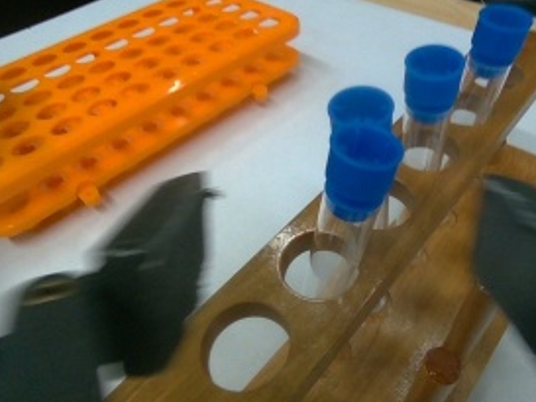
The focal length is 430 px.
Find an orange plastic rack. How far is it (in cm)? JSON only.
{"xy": [95, 102], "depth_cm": 25.7}
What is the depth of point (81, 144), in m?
0.235
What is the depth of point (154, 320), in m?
0.065
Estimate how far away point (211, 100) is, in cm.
29.5
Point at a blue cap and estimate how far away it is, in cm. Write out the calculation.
Pixel: (434, 61)
Opposite edges: (434, 46), (434, 120)
Size in pixels = 120 - 46 = 74 px
Physical size: about 2.1 cm
Distance = focal length * physical size / size in pixels = 430 * 2.1 / 74 = 12.2 cm
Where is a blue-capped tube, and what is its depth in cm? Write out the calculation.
Pixel: (505, 20)
Opposite edges: (466, 110), (512, 4)
Size in pixels = sqrt((512 - 466)^2 + (110 - 4)^2) = 116 px
Physical size: about 3.8 cm
Distance = focal length * physical size / size in pixels = 430 * 3.8 / 116 = 14.1 cm
